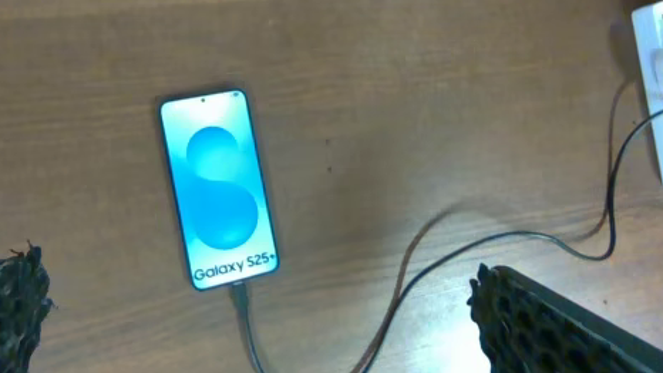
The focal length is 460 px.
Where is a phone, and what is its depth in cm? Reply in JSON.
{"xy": [207, 124], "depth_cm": 38.5}
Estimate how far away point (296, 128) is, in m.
0.415
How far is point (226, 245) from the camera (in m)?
0.382
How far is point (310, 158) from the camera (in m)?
0.416
